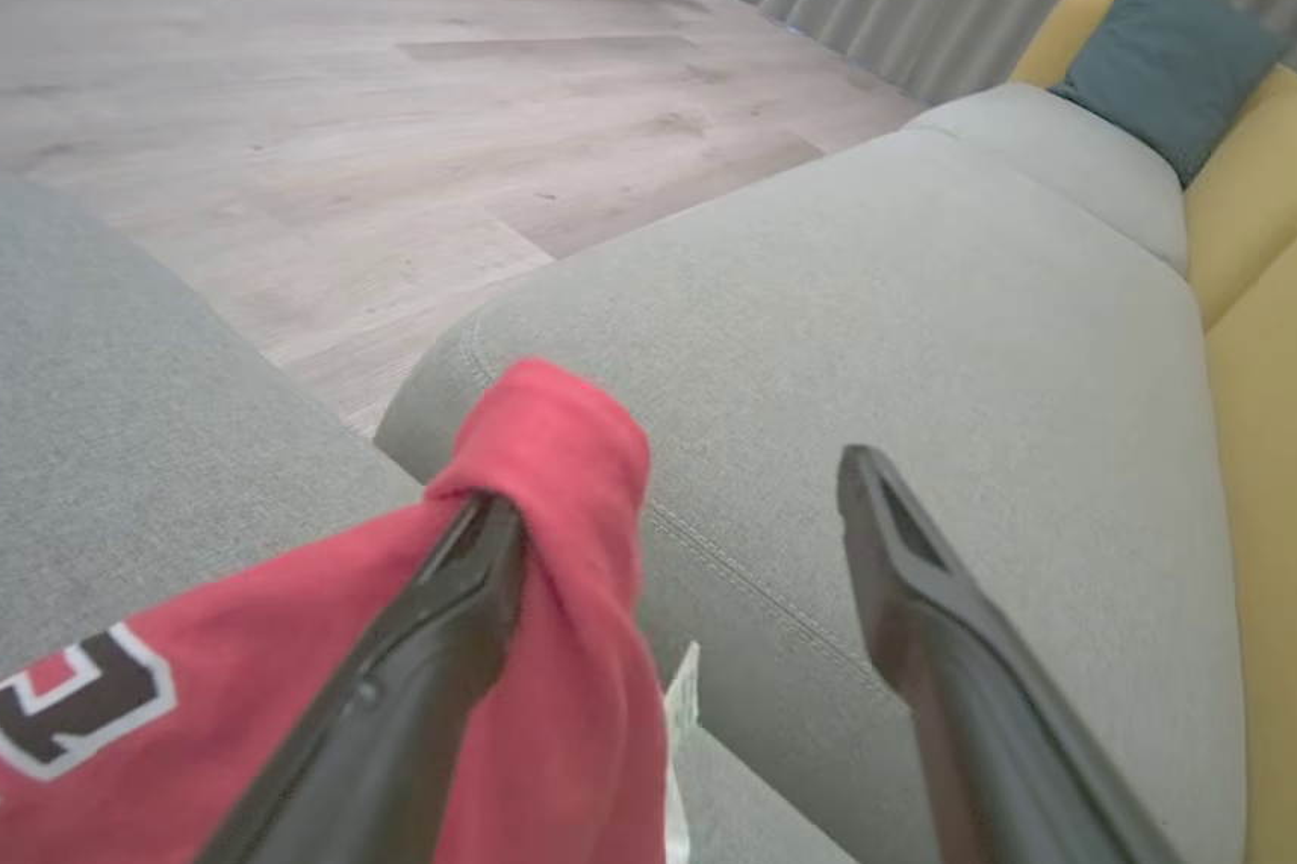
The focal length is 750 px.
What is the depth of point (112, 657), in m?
0.103
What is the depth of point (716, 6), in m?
3.083
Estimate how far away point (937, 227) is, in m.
0.812
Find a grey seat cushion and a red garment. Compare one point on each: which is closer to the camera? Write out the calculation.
Grey seat cushion: pixel (890, 301), depth ≈ 61.8 cm
Red garment: pixel (76, 778), depth ≈ 10.0 cm
Compare the depths: 10.0 < 61.8
Closer: red garment
